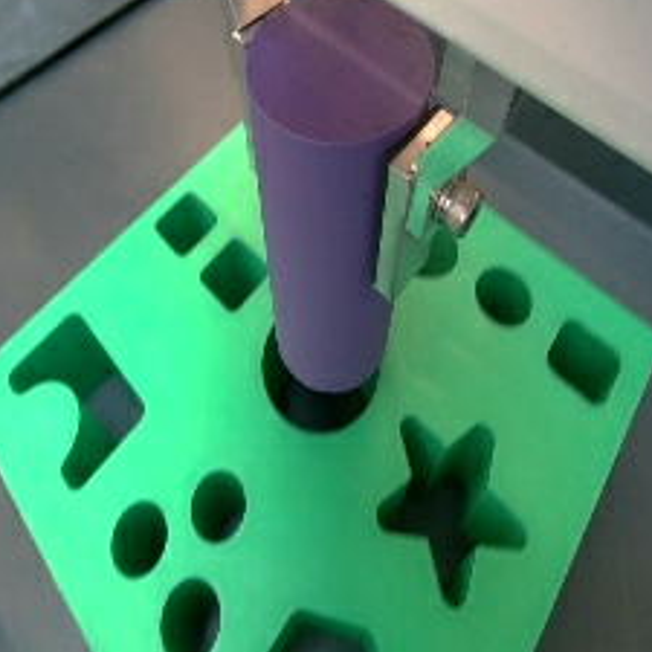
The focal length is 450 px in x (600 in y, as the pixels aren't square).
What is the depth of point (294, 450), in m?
0.187
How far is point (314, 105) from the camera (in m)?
0.112
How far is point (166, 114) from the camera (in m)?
0.357
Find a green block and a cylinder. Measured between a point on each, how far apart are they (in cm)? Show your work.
Green block: at (441, 528), depth ≈ 21.7 cm
Cylinder: at (340, 79), depth ≈ 11.5 cm
Gap across the image ≈ 13.7 cm
Depth gap = 21.7 - 11.5 = 10.2 cm
Straight-line distance = sqrt(gap across the image^2 + depth gap^2) = sqrt(13.7^2 + 10.2^2) = 17.1 cm
